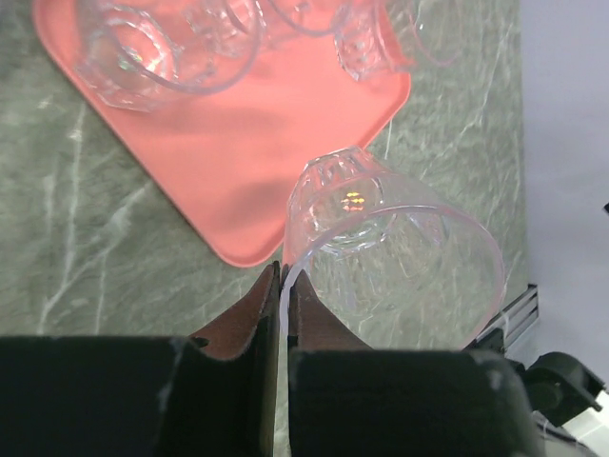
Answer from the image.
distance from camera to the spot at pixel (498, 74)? It's roughly 0.602 meters from the lens.
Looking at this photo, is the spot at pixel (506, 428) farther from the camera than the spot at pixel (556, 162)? no
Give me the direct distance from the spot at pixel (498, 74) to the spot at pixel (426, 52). 0.217 meters or so.
